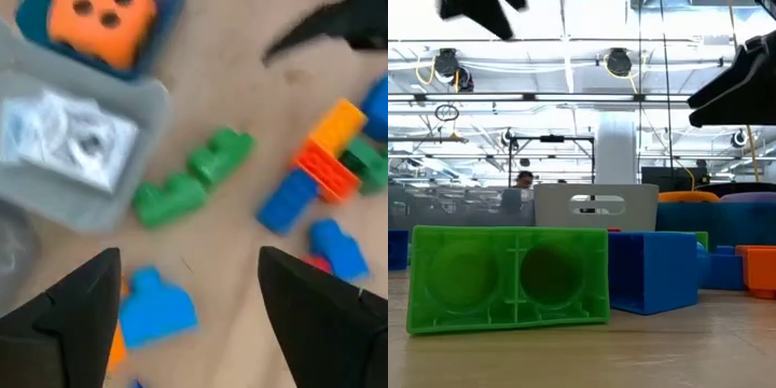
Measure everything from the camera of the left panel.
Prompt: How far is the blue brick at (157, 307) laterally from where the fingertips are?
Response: left: 0.8 centimeters

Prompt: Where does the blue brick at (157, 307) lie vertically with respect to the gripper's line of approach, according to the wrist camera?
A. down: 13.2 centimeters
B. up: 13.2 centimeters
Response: A

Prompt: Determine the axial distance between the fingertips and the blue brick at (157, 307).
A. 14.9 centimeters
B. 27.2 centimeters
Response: A

